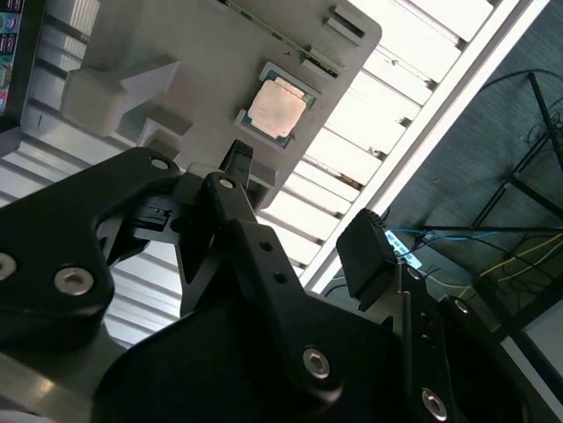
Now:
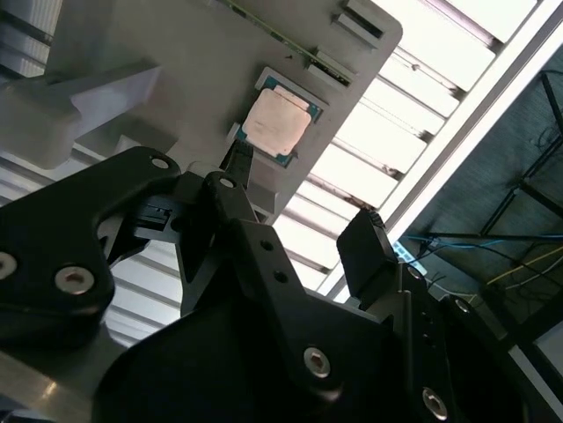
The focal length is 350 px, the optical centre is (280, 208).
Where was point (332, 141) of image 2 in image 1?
[324, 126]
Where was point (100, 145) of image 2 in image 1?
[126, 129]
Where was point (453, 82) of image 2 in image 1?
[427, 75]
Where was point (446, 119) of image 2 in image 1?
[421, 106]
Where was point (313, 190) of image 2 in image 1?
[308, 169]
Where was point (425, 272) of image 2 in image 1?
[420, 265]
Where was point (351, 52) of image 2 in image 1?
[339, 49]
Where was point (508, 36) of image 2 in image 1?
[471, 36]
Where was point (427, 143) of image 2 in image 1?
[406, 127]
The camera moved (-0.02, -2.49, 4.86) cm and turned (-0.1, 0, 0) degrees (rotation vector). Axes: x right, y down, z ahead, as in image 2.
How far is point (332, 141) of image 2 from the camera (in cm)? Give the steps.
In image 1: (324, 126)
Lens distortion: small
Corrected for the turn = (324, 126) rotated by (0.1, 0, 0) degrees = (324, 125)
Shift in y = 125 - 141 = -16 px
Pixels from centre = 125 - 208 = -83 px
Depth = (focal length × move down - pixels from centre × move ahead) / shift = (350 × (-2.49) - (-83) × 4.86) / (-16) = (-871.5 - (-403.38)) / (-16) = -468.12 / (-16) = 29.3 cm
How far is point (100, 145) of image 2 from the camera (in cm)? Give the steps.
In image 1: (126, 129)
Lens distortion: small
Corrected for the turn = (126, 129) rotated by (0.1, 0, 0) degrees = (126, 128)
Shift in x = 126 - 100 = 26 px
Pixels from centre = 126 - 280 = -154 px
Depth = (focal length × move right - pixels from centre × move ahead) / shift = (350 × (-0.02) - (-154) × 4.86) / 26 = (-7 - (-748.44)) / 26 = 741.44 / 26 = 28.5 cm
